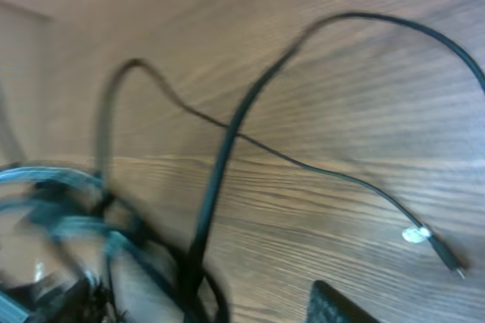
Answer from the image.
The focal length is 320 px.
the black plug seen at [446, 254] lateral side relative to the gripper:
right
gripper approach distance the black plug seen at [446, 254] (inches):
5
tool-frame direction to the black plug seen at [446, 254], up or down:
down
